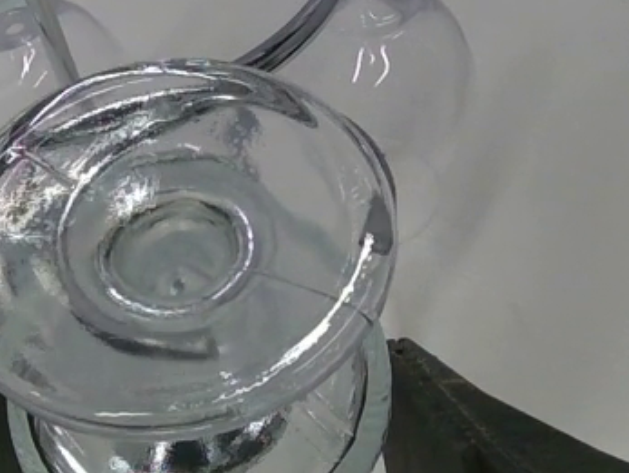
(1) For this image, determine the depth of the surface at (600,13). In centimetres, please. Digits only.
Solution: 46.5
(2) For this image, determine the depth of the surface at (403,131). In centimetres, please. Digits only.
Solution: 25.0
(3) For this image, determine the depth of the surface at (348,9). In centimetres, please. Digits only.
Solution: 23.3
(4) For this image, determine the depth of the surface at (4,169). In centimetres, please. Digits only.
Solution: 9.9
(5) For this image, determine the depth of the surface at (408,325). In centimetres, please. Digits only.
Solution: 34.9
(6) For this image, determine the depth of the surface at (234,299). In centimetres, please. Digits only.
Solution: 9.6
